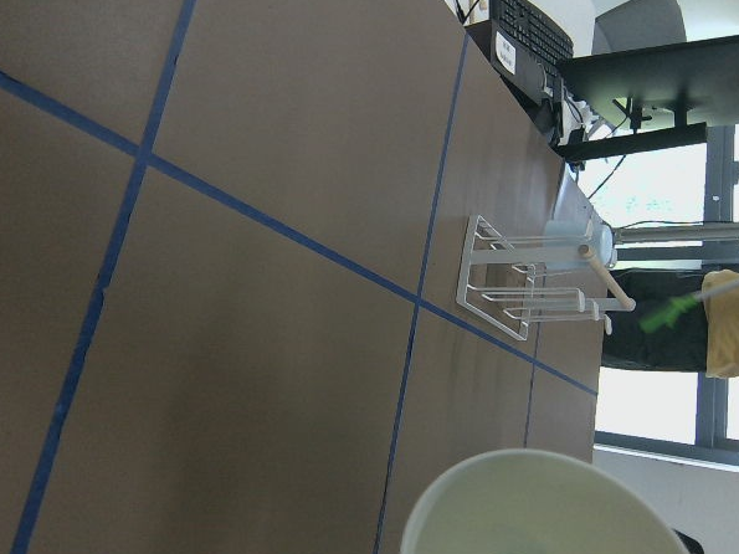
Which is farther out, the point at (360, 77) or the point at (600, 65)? point at (600, 65)
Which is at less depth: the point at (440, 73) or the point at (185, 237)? point at (185, 237)
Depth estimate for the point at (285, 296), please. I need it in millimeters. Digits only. 549
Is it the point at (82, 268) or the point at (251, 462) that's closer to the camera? point at (82, 268)
